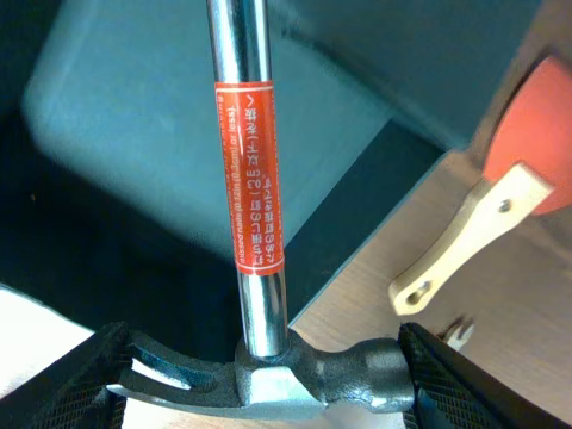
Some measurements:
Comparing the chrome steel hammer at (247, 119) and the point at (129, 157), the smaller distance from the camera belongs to the chrome steel hammer at (247, 119).
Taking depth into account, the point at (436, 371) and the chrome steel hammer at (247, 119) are 6 cm apart.
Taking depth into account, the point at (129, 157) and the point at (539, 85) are 25 cm apart.
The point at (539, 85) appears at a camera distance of 23 cm.
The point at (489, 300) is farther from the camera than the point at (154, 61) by 10 cm.
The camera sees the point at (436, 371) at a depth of 7 cm.
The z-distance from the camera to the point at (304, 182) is 26 cm.
